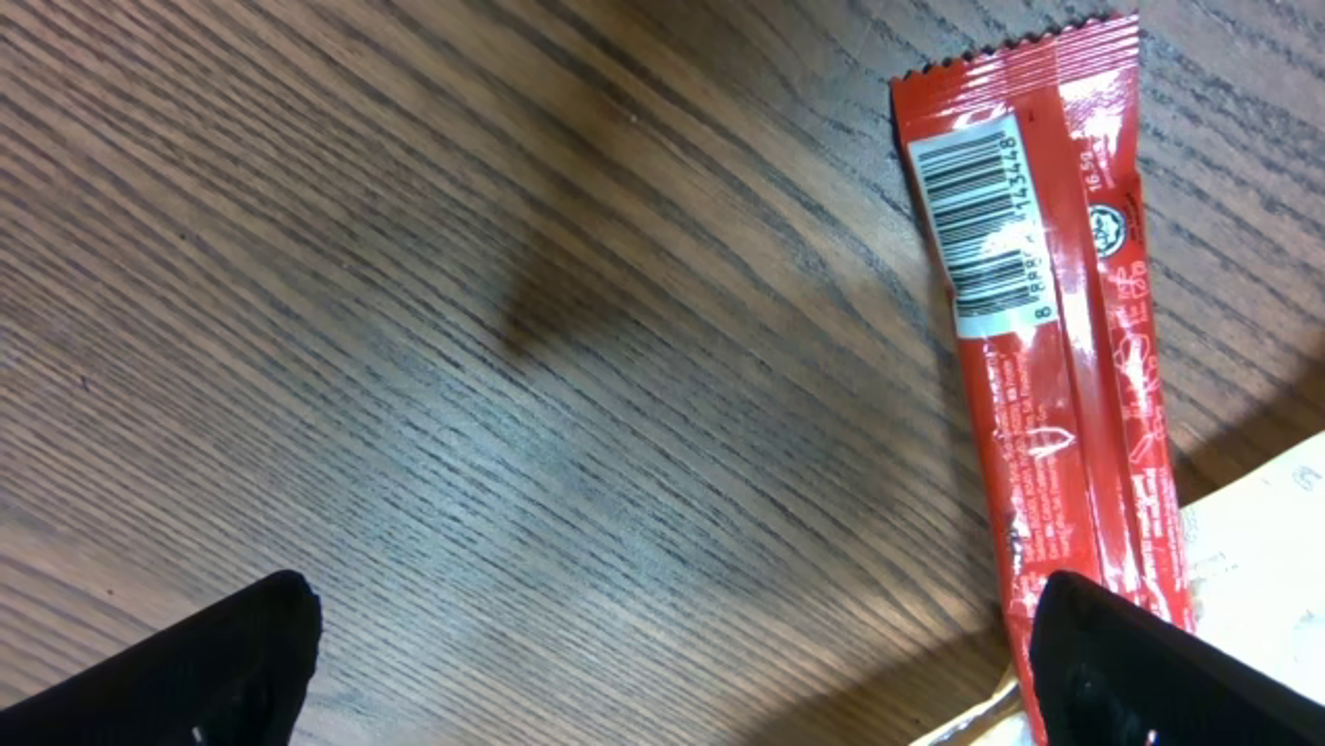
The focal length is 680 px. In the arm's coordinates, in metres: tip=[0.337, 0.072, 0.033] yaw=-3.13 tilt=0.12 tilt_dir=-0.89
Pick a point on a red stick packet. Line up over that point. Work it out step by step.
Red stick packet: at (1019, 125)
Where the gripper would land: (676, 473)
Error right in the picture ~ 0.052 m
Error up in the picture ~ 0.065 m
Picture right, in the arm's axes = (cos(yaw), sin(yaw)) = (cos(-3.13), sin(-3.13)) = (-1.000, -0.012)
Picture up, in the arm's axes = (-sin(yaw), cos(yaw)) = (0.012, -1.000)
Move = error right * picture right + error up * picture up = 0.052 * (-1.000, -0.012) + 0.065 * (0.012, -1.000) = (-0.051, -0.066) m
Goal = tip + move = (0.337, 0.072) + (-0.051, -0.066) = (0.286, 0.006) m
Length of the move = sqrt((-0.051)**2 + (-0.066)**2) = 0.083 m
Already lined up (within 0.02 m)? 0.083 >= 0.02, so no
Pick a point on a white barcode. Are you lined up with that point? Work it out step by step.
White barcode: at (974, 173)
Where the gripper would land: (676, 473)
Error right in the picture ~ 0.046 m
Error up in the picture ~ 0.058 m
Picture right, in the arm's axes = (cos(yaw), sin(yaw)) = (cos(-3.13), sin(-3.13)) = (-1.000, -0.012)
Picture up, in the arm's axes = (-sin(yaw), cos(yaw)) = (0.012, -1.000)
Move = error right * picture right + error up * picture up = 0.046 * (-1.000, -0.012) + 0.058 * (0.012, -1.000) = (-0.045, -0.059) m
Goal = tip + move = (0.337, 0.072) + (-0.045, -0.059) = (0.292, 0.013) m
Length of the move = sqrt((-0.045)**2 + (-0.059)**2) = 0.074 m
Lined up (within 0.02 m)? 0.074 >= 0.02, so no
